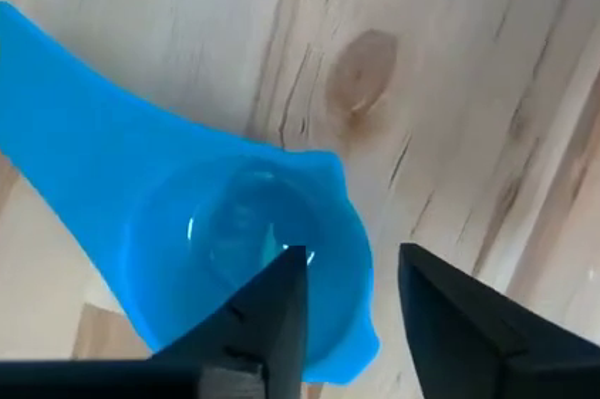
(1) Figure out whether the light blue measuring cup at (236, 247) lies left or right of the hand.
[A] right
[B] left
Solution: B
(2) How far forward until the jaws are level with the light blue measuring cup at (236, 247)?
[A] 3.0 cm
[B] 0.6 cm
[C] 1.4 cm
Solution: A
